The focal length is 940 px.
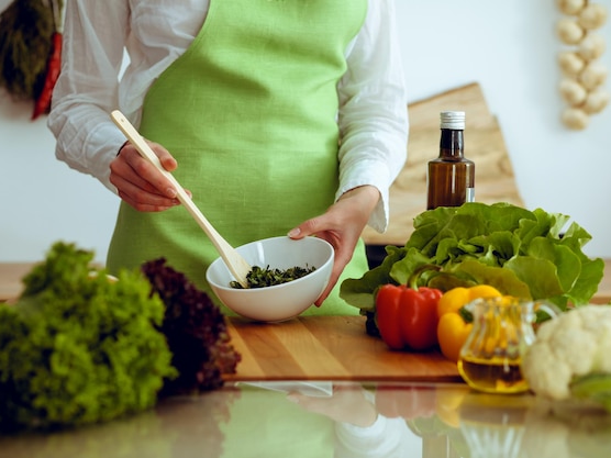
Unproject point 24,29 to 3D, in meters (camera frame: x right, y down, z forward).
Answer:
(-0.74, -0.53, 2.47)

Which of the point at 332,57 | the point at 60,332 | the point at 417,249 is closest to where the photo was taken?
the point at 60,332

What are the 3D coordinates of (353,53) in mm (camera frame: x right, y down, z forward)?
(79, -290, 1554)

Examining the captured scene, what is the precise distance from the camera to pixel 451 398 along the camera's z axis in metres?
0.90

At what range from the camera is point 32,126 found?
2.57m

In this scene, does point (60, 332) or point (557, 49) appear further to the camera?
point (557, 49)

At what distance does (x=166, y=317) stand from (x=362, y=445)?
22cm

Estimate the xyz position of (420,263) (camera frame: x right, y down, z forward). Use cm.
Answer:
(14, 4, 118)

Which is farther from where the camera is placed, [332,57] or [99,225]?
[99,225]

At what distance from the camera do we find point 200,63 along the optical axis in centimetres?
141

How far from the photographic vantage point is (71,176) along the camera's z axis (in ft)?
8.54

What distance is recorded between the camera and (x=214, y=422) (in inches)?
32.0

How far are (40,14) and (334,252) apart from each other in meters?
1.46

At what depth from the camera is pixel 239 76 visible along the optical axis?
142cm

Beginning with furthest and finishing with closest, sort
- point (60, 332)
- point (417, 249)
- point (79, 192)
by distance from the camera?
1. point (79, 192)
2. point (417, 249)
3. point (60, 332)

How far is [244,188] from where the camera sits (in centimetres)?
145

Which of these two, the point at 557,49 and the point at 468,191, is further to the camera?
the point at 557,49

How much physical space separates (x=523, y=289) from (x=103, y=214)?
176cm

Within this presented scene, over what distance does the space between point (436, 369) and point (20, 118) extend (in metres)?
1.86

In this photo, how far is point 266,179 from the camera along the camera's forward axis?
146cm

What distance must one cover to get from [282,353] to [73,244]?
34 cm

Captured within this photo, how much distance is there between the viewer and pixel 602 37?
2728mm

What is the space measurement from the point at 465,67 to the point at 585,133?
40 centimetres
